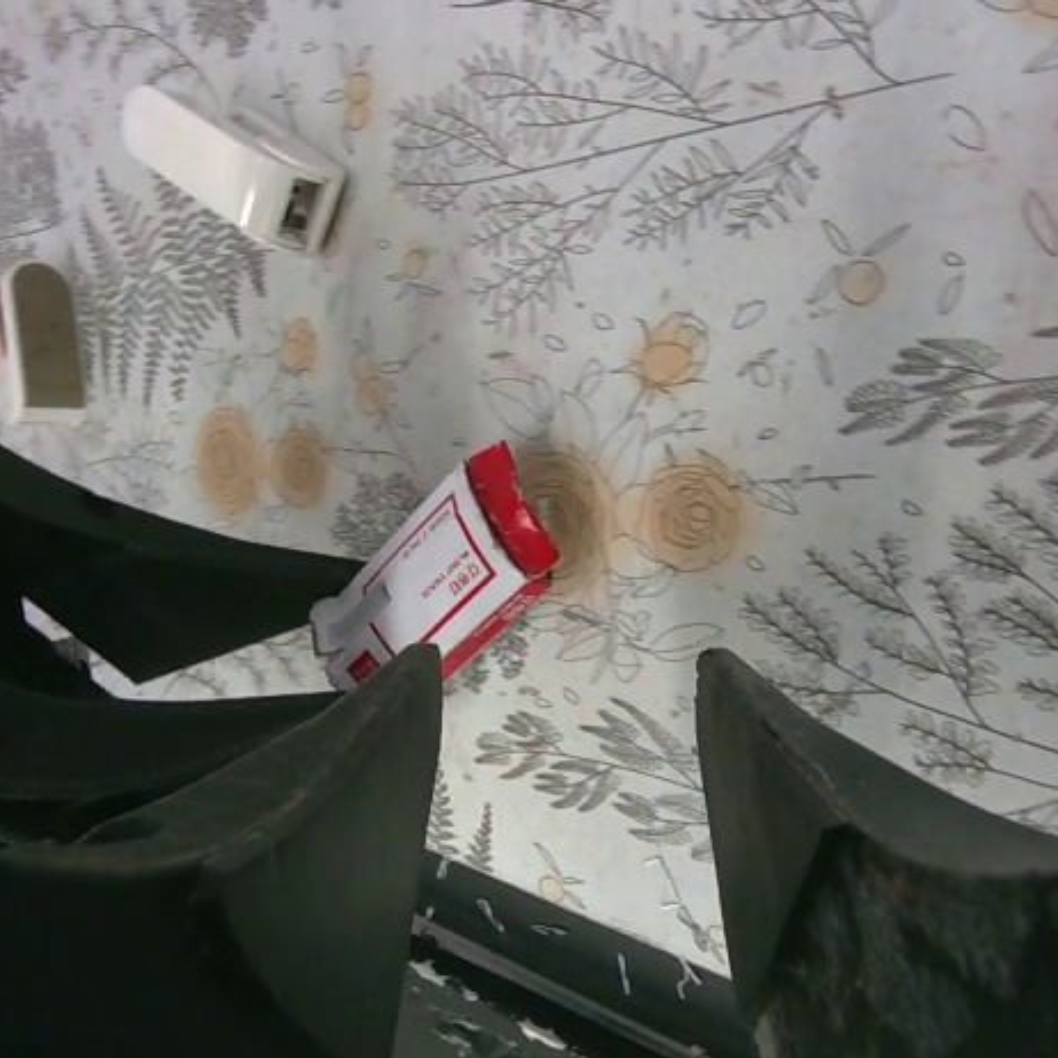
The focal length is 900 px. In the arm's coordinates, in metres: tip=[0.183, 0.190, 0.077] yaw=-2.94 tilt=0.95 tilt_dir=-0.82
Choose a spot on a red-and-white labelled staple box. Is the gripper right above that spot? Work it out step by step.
Red-and-white labelled staple box: at (463, 566)
Going straight down, the gripper lands at: (758, 612)
Offset right in the picture ≈ -0.064 m
Offset up in the picture ≈ 0.009 m
Picture right, in the arm's axes = (cos(yaw), sin(yaw)) = (cos(-2.94), sin(-2.94)) = (-0.980, -0.200)
Picture up, in the arm's axes = (-sin(yaw), cos(yaw)) = (0.200, -0.980)
Move = offset right × picture right + offset up × picture up = -0.064 × (-0.980, -0.200) + 0.009 × (0.200, -0.980) = (0.065, 0.004) m
Target = tip + move = (0.183, 0.190) + (0.065, 0.004) = (0.248, 0.194) m
Length of the move = √(0.065² + 0.004²) = 0.065 m
Lined up (within 0.02 m)? 0.065 ≥ 0.02, so no
